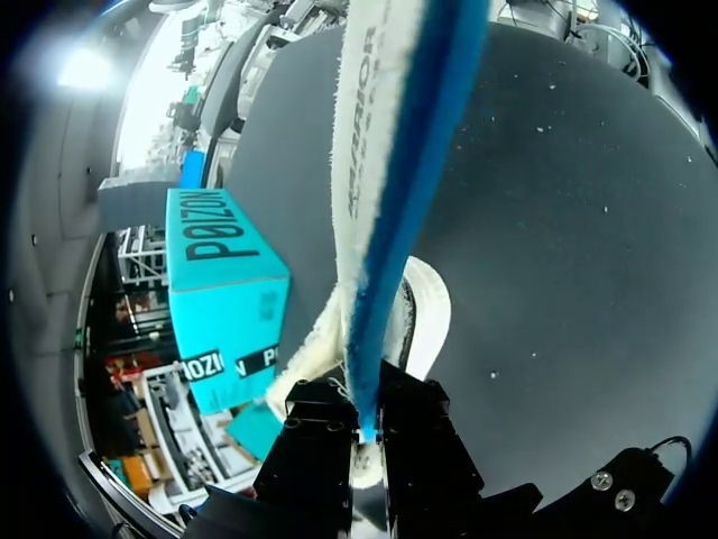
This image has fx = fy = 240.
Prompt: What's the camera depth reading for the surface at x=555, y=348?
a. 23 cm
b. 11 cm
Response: b.

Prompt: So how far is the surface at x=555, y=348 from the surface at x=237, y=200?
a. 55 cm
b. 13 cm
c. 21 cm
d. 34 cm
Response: a.

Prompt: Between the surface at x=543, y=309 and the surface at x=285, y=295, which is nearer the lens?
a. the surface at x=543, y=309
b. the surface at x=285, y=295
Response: a.

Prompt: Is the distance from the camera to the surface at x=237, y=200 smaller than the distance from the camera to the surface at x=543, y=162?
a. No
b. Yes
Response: a.

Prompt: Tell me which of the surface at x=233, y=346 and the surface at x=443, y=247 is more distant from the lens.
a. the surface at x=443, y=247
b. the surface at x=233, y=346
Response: b.

